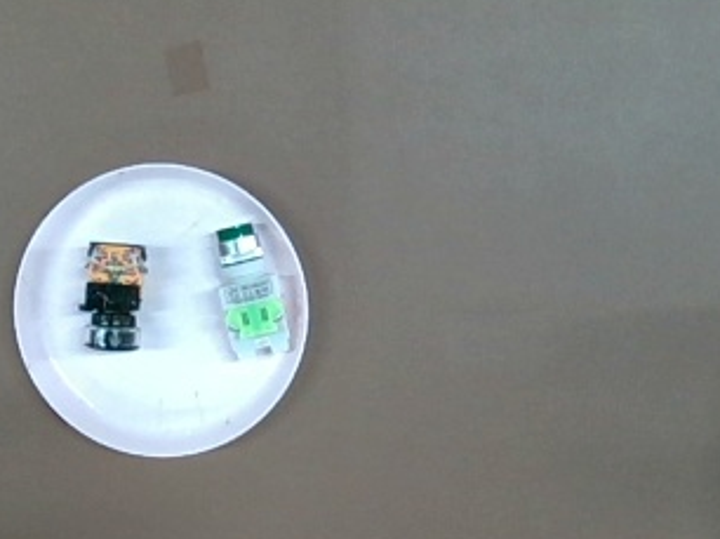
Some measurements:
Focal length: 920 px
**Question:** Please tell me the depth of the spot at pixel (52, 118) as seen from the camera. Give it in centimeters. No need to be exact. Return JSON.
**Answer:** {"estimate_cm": 56}

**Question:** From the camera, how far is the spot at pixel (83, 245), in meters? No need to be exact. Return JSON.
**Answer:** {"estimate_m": 0.57}

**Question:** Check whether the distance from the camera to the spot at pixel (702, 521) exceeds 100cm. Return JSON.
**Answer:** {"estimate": false}

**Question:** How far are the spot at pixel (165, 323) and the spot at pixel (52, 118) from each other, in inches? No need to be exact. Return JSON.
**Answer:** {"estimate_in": 6}

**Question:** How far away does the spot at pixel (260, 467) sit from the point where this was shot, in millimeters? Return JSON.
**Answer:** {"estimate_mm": 591}

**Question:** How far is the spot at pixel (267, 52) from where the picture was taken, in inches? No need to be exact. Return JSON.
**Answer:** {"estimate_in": 23}

